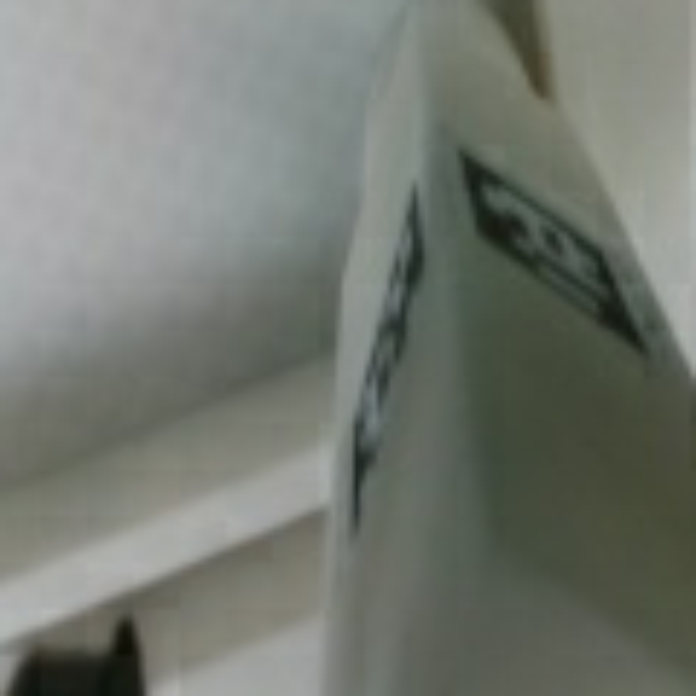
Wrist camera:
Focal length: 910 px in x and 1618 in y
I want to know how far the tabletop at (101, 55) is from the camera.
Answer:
~18.2 centimetres
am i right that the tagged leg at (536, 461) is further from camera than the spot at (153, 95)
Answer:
no
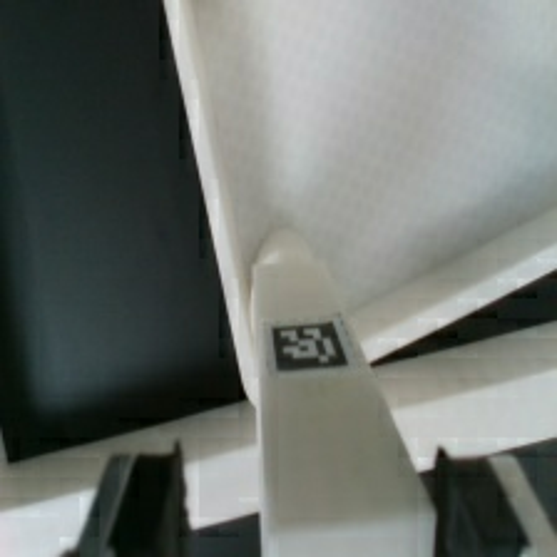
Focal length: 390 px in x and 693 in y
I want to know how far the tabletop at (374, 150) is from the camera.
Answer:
~19.7 centimetres
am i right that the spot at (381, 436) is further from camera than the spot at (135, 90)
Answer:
no
